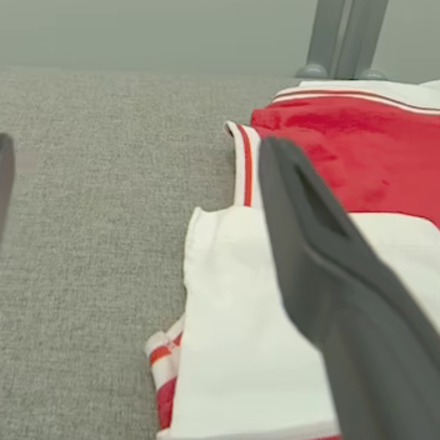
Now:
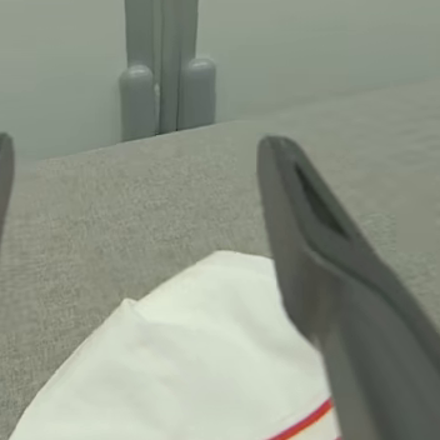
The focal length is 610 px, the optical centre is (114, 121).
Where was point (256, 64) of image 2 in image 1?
hidden
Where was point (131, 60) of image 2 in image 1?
[310, 60]
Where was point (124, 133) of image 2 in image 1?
hidden
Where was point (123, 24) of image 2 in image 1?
[310, 25]
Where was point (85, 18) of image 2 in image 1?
[279, 13]
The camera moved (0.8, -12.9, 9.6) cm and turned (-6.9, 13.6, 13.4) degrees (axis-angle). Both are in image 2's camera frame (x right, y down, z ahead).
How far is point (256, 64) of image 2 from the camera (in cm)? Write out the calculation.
In image 1: hidden, so can't triangulate
Estimated depth ≈ 69.9 cm
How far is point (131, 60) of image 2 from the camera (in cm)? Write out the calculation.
In image 1: (310, 60)
Lens distortion: small
With the camera's turn undone = (310, 60) rotated by (6.9, -13.6, -13.4) degrees = (135, -37)
Disparity in y = -37 − 60 = -97 px
Pixels from centre = -37 − 121 = -158 px
Depth = (focal length × move down − pixels from centre × move ahead) ÷ disparity = (610 × (-12.9) − (-158) × 9.6) ÷ (-97) = (-7869 − (-1516.8)) ÷ (-97) = -6352.2 ÷ (-97) = 65.5 cm
